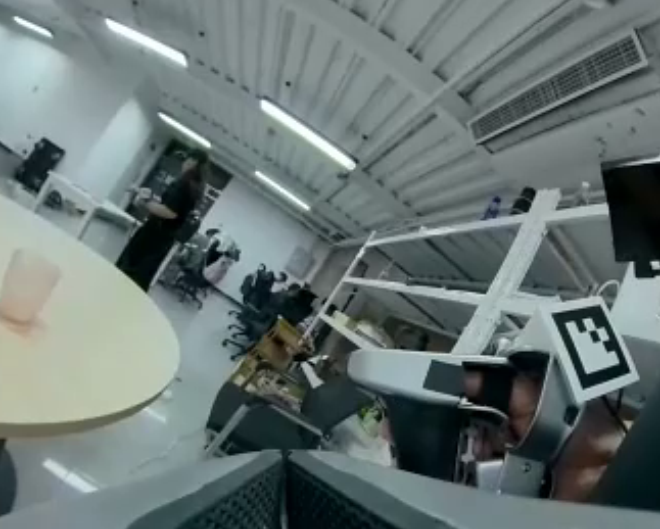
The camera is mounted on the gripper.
Q: In this picture, how far from the camera is the spot at (101, 442) in feet?
A: 3.2
Q: Which one is more in the foreground, the spot at (254, 162) or the spot at (542, 117)?
A: spot at (542, 117)
Q: Estimate how far from the lens the spot at (135, 385) is. Measure in feet.
A: 1.4
Q: Give an estimate of the distance between the spot at (101, 442) and the spot at (254, 162). Measure in feet.
A: 15.8
Q: Depth estimate for the spot at (395, 205), please. Measure in feet.
A: 14.4
Q: Is the spot at (564, 280) less than 4 ft out from the lens? Answer yes or no.
A: no
Q: Camera distance of the spot at (233, 23) in feet?
A: 8.8
